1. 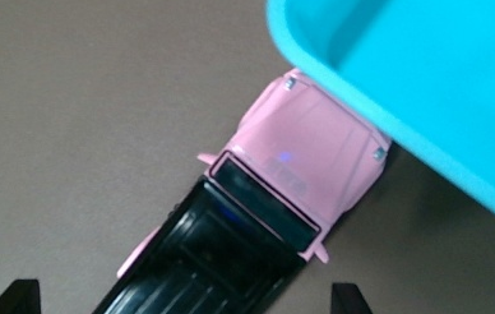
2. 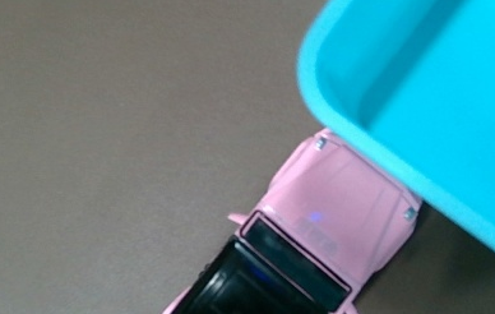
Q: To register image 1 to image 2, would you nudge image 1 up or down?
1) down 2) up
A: 1
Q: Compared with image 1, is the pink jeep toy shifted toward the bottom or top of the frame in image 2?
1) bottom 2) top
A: 1
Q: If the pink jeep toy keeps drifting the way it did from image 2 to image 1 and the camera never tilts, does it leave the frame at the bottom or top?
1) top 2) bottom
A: 1
